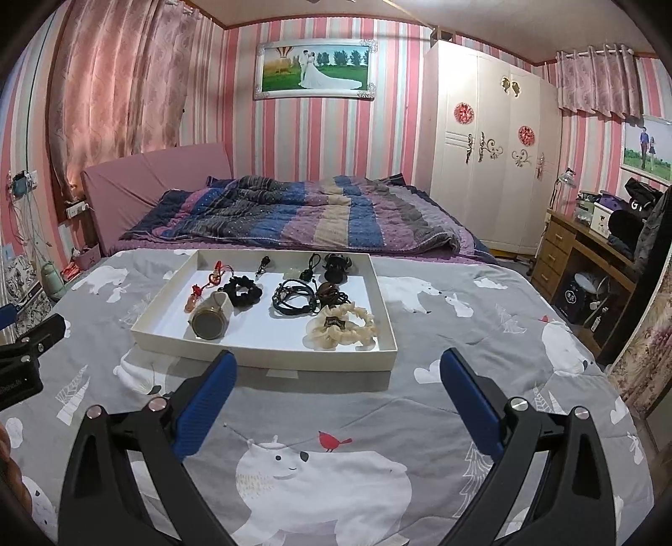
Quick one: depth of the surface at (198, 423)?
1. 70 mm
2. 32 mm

1

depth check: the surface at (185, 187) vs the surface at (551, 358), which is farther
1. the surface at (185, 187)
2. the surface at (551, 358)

1

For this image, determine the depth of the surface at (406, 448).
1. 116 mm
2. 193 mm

2

